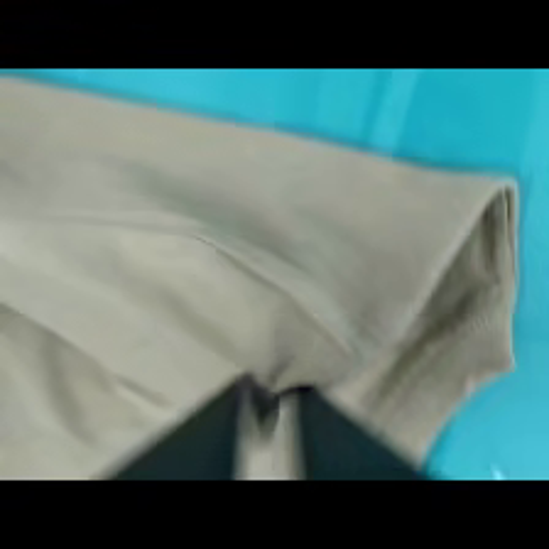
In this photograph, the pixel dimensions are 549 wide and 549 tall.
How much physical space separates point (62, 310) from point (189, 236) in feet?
0.228

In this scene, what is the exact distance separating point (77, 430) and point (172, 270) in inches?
3.74

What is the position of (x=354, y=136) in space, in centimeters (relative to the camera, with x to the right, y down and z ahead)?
(4.8, -7.0, 23.1)

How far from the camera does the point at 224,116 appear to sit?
23.1 cm

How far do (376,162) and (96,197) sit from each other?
0.113 m

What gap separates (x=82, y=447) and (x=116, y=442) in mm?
18

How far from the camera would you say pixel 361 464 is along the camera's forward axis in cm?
11.1

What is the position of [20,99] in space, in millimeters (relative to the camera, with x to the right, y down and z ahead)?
(-93, -89, 243)

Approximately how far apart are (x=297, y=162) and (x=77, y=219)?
93 millimetres

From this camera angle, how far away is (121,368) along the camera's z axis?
24.6 centimetres

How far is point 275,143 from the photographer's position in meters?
0.224

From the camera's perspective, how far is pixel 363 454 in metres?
0.115

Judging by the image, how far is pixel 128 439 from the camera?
0.844 ft

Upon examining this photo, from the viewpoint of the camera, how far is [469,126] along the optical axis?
0.224 meters

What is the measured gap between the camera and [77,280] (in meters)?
0.238

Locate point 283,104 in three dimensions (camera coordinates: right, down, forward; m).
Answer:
(0.018, -0.083, 0.231)

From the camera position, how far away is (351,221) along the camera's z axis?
0.215 m

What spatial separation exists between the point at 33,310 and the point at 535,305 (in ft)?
0.684
